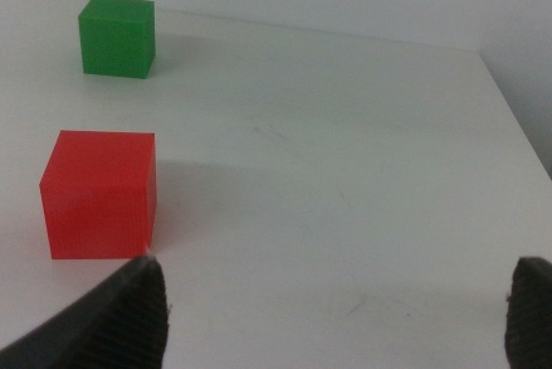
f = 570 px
Pulled directly away from the camera, would the green cube near (117, 35) lead the way ahead of the red cube near (99, 193)? Return JSON.
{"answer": "yes"}
Which direction should the red cube near (99, 193) be pushed, away from the camera or toward the camera, so it ends up the same distance from the lens as the green cube near (117, 35)? Return JSON.
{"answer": "away from the camera"}
